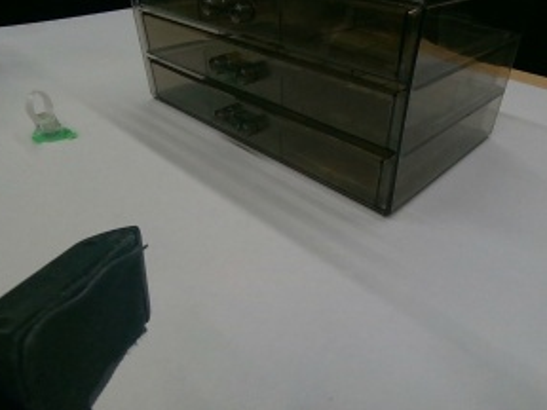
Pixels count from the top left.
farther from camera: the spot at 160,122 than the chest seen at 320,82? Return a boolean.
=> True
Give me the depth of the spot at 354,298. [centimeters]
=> 17.2cm.
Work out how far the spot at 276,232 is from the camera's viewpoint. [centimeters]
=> 21.0cm.
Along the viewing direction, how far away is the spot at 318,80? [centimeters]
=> 21.1cm.
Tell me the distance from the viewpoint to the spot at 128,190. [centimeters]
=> 24.5cm.
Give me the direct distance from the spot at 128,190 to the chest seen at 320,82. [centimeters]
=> 12.4cm.
